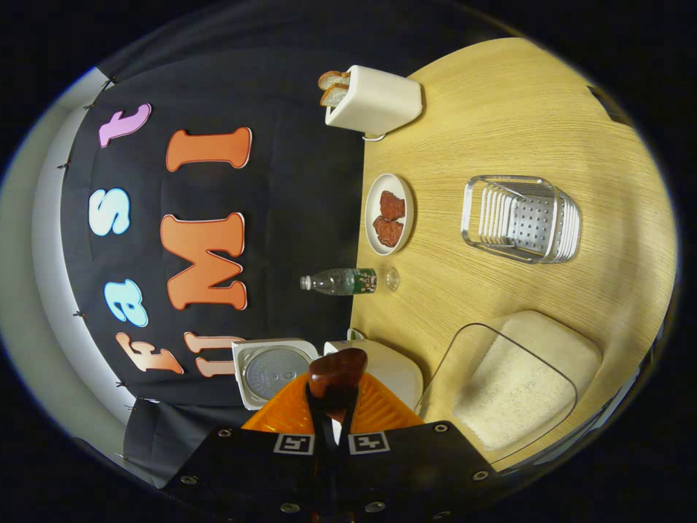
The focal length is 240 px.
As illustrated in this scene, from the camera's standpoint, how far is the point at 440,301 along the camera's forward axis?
0.389 m

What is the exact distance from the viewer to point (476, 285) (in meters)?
0.307

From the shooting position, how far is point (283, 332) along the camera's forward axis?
0.853 m

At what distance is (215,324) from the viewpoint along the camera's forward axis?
0.755 meters

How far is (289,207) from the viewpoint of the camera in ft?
2.390

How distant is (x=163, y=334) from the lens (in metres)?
0.691

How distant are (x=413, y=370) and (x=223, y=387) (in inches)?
39.55

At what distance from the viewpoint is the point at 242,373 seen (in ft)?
1.521

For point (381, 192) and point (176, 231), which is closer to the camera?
point (381, 192)

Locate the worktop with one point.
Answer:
(515, 123)

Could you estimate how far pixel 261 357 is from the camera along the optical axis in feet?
1.623

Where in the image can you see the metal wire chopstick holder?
[523,219]

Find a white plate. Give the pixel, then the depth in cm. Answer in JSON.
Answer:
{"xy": [370, 219], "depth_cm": 61.2}

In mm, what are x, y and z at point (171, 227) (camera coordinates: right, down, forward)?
(-594, -136, 609)

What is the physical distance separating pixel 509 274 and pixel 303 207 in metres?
0.650

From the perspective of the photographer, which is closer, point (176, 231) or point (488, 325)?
point (488, 325)

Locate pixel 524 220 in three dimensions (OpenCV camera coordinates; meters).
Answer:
(0.206, -0.055, 0.208)

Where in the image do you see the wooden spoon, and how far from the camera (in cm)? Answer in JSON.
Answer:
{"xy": [337, 372], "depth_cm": 10.3}

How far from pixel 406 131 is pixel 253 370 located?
2.419ft

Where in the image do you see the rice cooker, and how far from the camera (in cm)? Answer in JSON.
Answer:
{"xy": [396, 367], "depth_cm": 35.7}

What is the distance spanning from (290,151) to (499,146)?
2.096 ft

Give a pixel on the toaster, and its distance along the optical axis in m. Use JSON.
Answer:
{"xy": [377, 102], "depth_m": 0.322}
